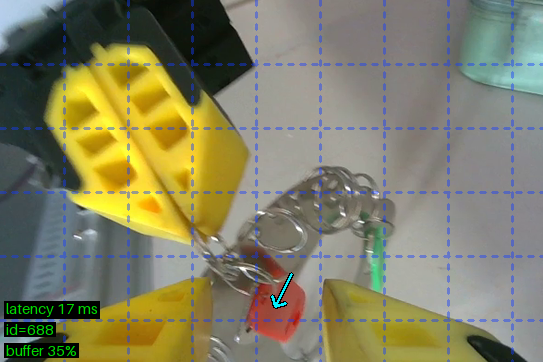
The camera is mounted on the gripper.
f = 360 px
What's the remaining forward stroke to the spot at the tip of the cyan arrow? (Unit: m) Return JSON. {"result_m": 0.017}
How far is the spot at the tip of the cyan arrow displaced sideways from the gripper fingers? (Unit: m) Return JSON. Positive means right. {"right_m": 0.003}
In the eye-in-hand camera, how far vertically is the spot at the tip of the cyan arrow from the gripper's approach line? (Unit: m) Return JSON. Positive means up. {"up_m": -0.022}
